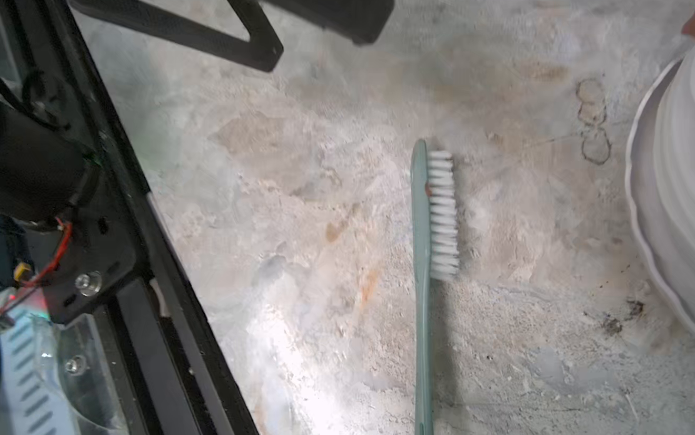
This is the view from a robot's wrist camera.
- Compare the depth of the surface at (517, 332) and the surface at (78, 136). Which is farther?
[A] the surface at (517, 332) [B] the surface at (78, 136)
- B
- Taking the surface at (469, 176) as the closer one, how much farther is the surface at (116, 216)?
[A] 1.8 inches [B] 2.6 inches
- B
- How far away does the surface at (531, 218) sit from the point where this was shot?
[A] 12.4 inches [B] 7.6 inches [C] 4.6 inches [D] 20.2 inches
- B
- i need the depth for the surface at (545, 375)
[A] 9.6 inches [B] 6.7 inches [C] 4.7 inches
- B
- Tell me how far into the scene the surface at (74, 292) sits, measured from the camera.
[A] 2.4 inches [B] 5.0 inches [C] 22.3 inches [D] 10.6 inches
- D
- Calculate the distance from the surface at (531, 218) to the surface at (74, 292).
[A] 5.8 inches [B] 12.2 inches [C] 52.7 inches [D] 25.3 inches
- B
